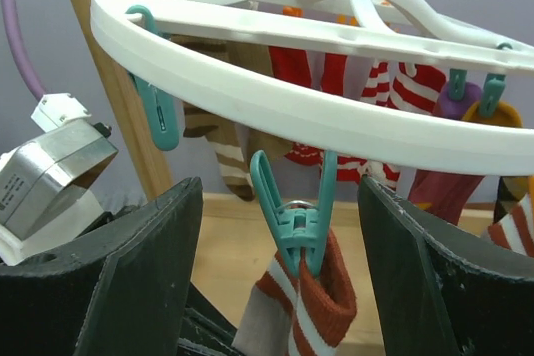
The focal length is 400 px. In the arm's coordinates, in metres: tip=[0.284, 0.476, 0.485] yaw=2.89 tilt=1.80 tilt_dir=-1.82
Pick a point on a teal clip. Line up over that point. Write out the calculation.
Teal clip: at (297, 231)
Going straight down, the gripper lands at: (279, 213)
Error right in the image ≈ 0.008 m
Error up in the image ≈ -0.007 m
Image right, in the arm's axes = (cos(yaw), sin(yaw)) = (cos(2.89), sin(2.89)) = (-0.969, 0.249)
Image up, in the arm's axes = (-sin(yaw), cos(yaw)) = (-0.249, -0.969)
Move = error right × image right + error up × image up = 0.008 × (-0.969, 0.249) + (-0.007) × (-0.249, -0.969) = (-0.006, 0.009) m
Target = tip + move = (0.284, 0.476) + (-0.006, 0.009) = (0.278, 0.485) m
Length of the move = √((-0.006)² + 0.009²) = 0.011 m
Lined up already (within 0.02 m)? 0.011 < 0.02, so yes
